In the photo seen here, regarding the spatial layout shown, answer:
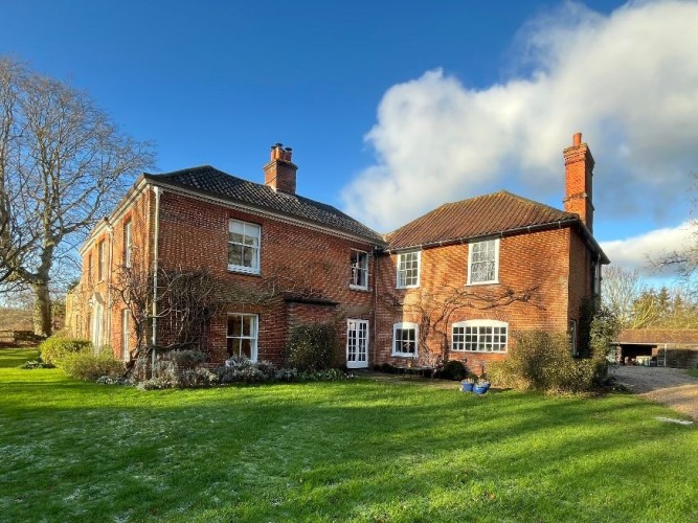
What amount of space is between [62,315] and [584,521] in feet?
134

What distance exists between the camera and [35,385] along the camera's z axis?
11.6 metres

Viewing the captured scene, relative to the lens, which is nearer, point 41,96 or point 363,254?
point 363,254

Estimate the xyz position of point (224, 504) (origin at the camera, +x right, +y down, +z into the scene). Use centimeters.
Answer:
(-126, 246, 424)

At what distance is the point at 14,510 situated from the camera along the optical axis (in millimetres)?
4081

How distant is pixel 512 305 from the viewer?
15.0 m

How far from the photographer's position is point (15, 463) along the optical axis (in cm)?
536

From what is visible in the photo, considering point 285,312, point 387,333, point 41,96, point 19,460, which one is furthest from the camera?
point 41,96

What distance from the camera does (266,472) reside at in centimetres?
520

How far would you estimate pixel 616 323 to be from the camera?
1483 cm

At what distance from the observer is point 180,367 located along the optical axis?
11.7 m

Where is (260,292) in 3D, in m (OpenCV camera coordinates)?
(-3.13, 1.09, 14.78)

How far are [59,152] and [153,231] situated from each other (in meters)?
19.7

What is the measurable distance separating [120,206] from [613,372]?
2343cm

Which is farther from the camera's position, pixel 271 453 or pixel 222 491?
pixel 271 453

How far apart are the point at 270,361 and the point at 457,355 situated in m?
7.08

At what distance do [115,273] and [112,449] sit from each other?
11.2m

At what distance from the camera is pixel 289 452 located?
5981 mm

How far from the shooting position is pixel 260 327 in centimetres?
1453

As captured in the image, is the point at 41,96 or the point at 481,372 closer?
the point at 481,372

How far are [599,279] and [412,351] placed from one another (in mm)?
9399

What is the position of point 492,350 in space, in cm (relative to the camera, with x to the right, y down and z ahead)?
(520, 325, 1528)

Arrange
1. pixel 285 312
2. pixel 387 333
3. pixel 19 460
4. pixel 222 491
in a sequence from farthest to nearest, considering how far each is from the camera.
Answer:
pixel 387 333 > pixel 285 312 > pixel 19 460 > pixel 222 491
